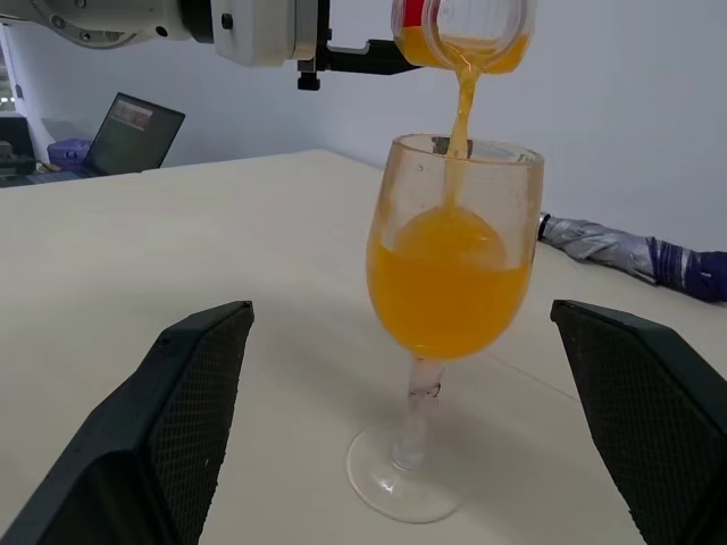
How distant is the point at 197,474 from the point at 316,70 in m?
0.23

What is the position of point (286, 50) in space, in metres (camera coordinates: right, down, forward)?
(-0.032, -0.103, 0.203)

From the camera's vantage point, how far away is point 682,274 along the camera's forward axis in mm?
483

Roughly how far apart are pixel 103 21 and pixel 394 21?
15.4 cm

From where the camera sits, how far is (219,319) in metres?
0.09

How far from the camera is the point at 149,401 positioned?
0.206ft

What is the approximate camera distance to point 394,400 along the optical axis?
0.29 meters

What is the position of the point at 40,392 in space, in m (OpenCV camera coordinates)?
(-0.190, 0.070, 0.265)

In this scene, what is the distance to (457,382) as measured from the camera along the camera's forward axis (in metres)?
0.32

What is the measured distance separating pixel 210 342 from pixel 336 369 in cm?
24.3

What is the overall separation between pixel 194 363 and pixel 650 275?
56.2cm

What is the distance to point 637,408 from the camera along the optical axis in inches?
2.90

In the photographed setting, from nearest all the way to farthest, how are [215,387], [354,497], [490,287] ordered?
[215,387] < [490,287] < [354,497]

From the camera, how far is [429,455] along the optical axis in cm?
25.6

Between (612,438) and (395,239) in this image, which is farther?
(395,239)

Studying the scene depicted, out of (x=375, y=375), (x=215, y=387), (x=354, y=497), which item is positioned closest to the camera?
(x=215, y=387)

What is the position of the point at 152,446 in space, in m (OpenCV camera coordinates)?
(-0.027, 0.022, 0.059)

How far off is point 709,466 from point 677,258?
523mm

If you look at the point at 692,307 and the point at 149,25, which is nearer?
the point at 149,25

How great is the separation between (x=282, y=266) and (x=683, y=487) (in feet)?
1.34

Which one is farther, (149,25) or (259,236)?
(259,236)

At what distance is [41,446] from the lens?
0.763 ft

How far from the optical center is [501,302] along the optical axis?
185 millimetres
